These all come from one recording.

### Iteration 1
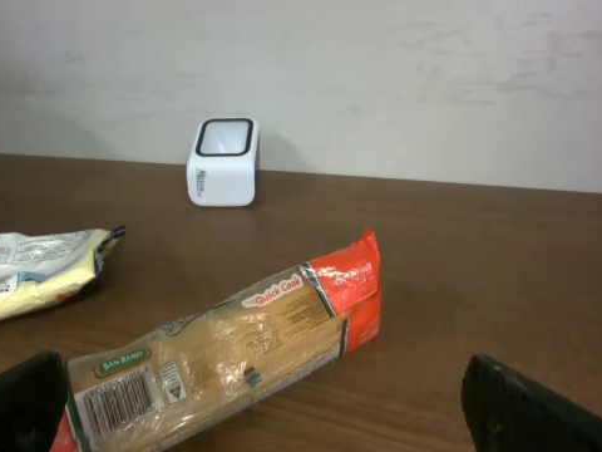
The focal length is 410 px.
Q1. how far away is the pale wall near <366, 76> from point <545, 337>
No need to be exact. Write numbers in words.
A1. three hundred eighty-two millimetres

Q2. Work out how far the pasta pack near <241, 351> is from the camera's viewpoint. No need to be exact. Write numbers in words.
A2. two hundred sixty-two millimetres

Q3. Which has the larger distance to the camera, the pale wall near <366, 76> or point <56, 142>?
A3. point <56, 142>

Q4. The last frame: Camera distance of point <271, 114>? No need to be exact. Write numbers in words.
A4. six hundred seventeen millimetres


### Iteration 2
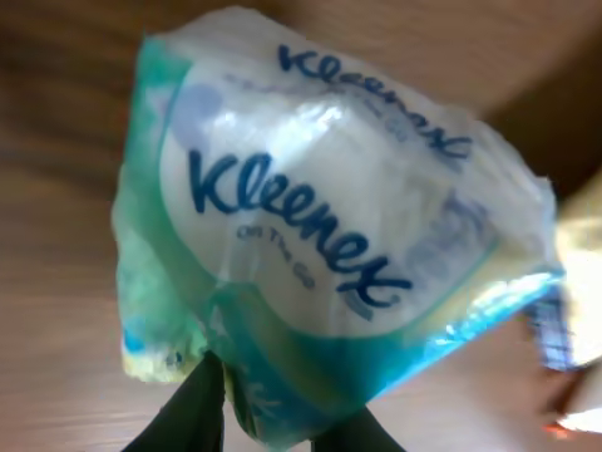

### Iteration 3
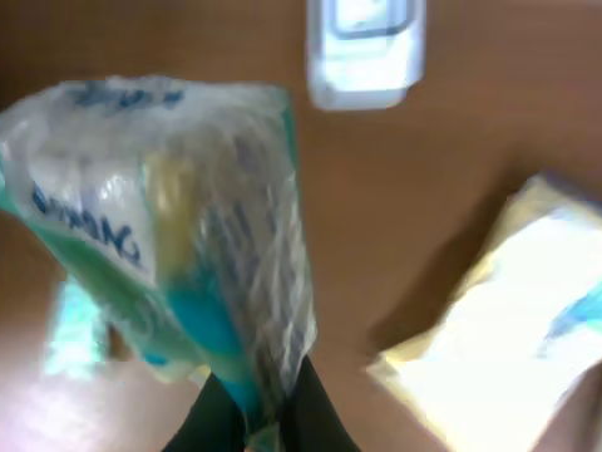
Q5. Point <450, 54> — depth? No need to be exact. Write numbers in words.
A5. four hundred thirty-five millimetres

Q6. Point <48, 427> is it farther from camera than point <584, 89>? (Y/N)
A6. Y

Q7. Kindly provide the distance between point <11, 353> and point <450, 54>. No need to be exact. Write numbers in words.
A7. six hundred thirty-eight millimetres

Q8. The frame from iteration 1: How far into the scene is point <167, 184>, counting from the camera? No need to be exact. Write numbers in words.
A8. six hundred ten millimetres

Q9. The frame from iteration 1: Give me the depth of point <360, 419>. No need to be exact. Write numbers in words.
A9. two hundred seventy-six millimetres


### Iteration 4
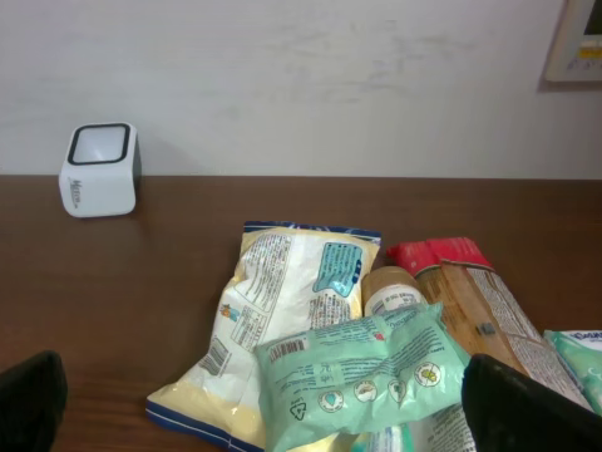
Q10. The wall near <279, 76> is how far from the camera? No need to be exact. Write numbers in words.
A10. five hundred sixty-four millimetres

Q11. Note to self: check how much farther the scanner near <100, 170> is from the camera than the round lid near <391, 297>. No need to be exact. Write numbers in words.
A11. one hundred seventy-five millimetres

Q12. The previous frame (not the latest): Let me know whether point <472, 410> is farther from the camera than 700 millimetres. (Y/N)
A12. N

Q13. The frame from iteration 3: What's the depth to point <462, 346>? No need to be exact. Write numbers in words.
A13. three hundred sixty-five millimetres

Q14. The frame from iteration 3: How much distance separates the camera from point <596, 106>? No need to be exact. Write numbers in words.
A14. four hundred millimetres

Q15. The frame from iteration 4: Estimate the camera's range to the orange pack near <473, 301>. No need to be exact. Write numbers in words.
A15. three hundred twenty-four millimetres

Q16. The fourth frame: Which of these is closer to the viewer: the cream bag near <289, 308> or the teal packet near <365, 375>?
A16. the teal packet

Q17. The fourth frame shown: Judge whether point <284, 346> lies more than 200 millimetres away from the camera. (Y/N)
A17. Y

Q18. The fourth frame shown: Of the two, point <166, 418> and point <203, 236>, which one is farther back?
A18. point <203, 236>

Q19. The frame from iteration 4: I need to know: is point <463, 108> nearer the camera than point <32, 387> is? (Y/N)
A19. N

